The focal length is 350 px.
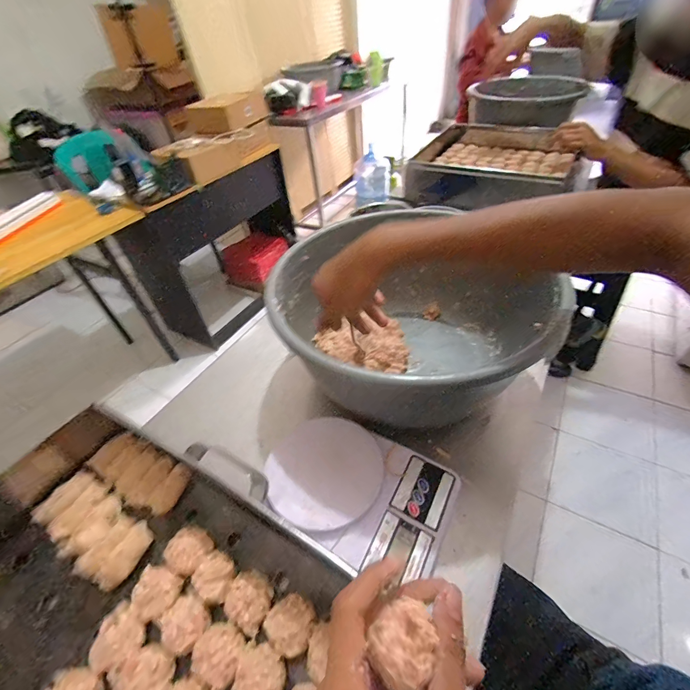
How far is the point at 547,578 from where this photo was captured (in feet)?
3.519

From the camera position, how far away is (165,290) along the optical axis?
5.886 feet

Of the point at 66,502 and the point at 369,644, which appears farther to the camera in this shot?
the point at 66,502

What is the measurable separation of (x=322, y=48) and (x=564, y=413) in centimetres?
259.6

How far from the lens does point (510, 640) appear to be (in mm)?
436

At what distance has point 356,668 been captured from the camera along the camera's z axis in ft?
0.594

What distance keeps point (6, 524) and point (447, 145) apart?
53.45 inches

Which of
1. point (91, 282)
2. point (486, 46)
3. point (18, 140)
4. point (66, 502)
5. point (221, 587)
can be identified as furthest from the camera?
point (18, 140)

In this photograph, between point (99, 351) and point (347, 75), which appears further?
point (347, 75)

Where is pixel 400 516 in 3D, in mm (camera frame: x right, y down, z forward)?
(60, 186, 375)

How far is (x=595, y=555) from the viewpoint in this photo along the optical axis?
1.084m

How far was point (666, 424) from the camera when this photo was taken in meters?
1.317

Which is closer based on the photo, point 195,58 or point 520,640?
point 520,640

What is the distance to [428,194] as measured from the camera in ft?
3.209

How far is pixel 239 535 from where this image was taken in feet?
1.260

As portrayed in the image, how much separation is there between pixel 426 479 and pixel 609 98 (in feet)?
5.576

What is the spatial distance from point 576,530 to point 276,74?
267.1 centimetres

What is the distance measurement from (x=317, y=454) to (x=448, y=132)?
1151mm

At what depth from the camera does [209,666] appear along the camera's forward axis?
0.296 m

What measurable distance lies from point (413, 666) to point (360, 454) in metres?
0.238

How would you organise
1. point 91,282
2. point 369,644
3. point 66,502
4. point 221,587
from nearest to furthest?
point 369,644
point 221,587
point 66,502
point 91,282

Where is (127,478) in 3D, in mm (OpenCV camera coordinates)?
(-269, 165, 428)

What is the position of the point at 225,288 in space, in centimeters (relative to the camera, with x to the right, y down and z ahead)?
(-76.7, -36.4, 222.6)
